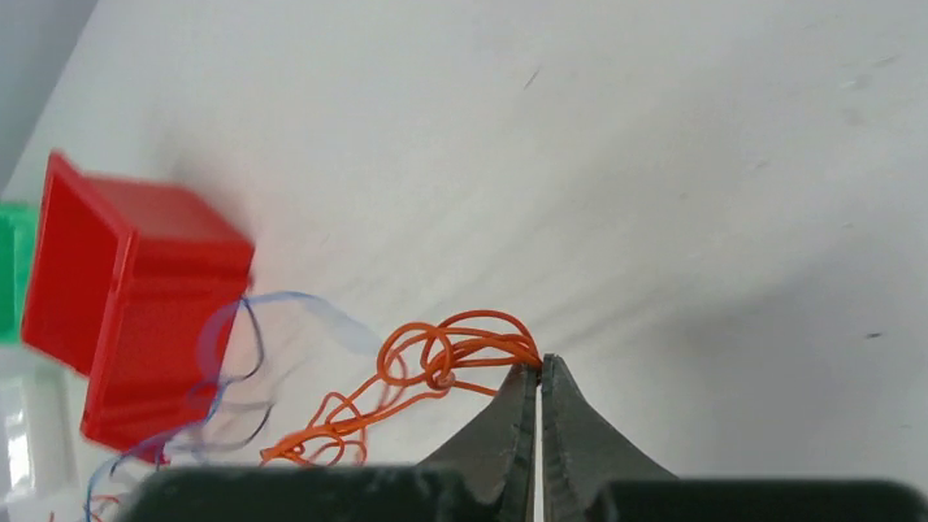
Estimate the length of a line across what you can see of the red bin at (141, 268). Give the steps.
Actual size ≈ 16.5 cm
Edge pixels: (89, 438), (159, 184)
Size in pixels = √((159 − 89)² + (438 − 184)²) = 263 px
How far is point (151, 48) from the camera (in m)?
0.445
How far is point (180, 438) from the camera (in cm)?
42.7
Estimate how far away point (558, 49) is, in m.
0.250
